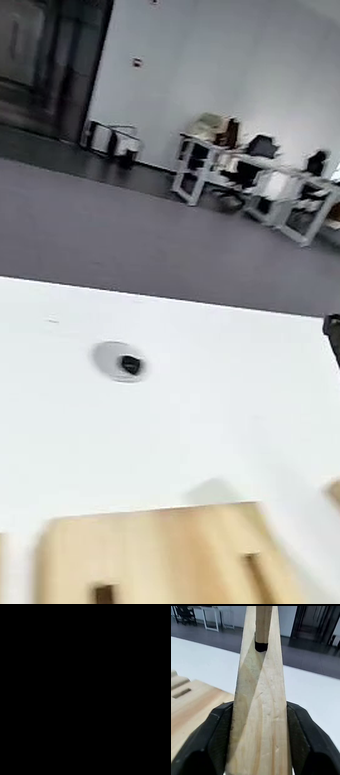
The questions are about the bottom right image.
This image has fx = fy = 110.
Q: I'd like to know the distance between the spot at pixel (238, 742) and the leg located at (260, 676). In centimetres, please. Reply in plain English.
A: As the crow flies, the spot at pixel (238, 742) to the leg located at (260, 676) is 5.4 centimetres.
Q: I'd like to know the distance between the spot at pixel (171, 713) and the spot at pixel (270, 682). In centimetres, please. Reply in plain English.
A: As the crow flies, the spot at pixel (171, 713) to the spot at pixel (270, 682) is 17.7 centimetres.
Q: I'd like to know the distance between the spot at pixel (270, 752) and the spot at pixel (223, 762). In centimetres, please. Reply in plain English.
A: As the crow flies, the spot at pixel (270, 752) to the spot at pixel (223, 762) is 3.0 centimetres.
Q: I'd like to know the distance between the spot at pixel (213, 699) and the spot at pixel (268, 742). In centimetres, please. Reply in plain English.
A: As the crow flies, the spot at pixel (213, 699) to the spot at pixel (268, 742) is 16.9 centimetres.
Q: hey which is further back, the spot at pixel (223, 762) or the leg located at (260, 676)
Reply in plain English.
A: Looking at the spot at pixel (223, 762) and the leg located at (260, 676), the one further back is the leg located at (260, 676).
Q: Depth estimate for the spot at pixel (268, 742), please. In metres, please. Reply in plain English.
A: The camera sees the spot at pixel (268, 742) at a depth of 0.070 metres.
